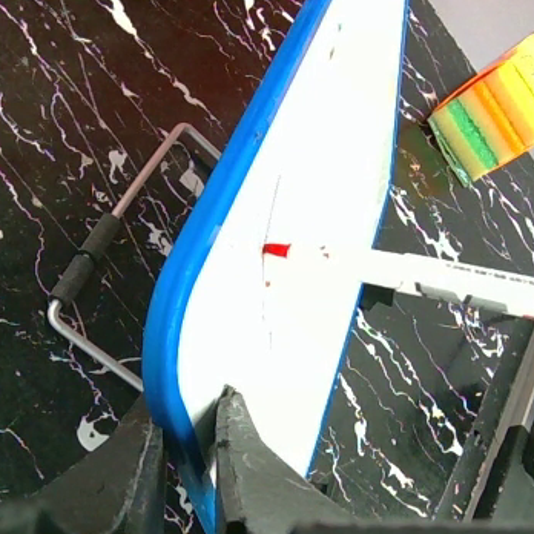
**Suppose a half-photo thumbnail must include the marker located at <487, 289>. Which half, right or left, should it show?
A. right B. left**
A

**Which direction, left or right, do you sweep the marker located at <487, 289> to get it farther from the gripper, as the camera sees it?
A. right B. left**
A

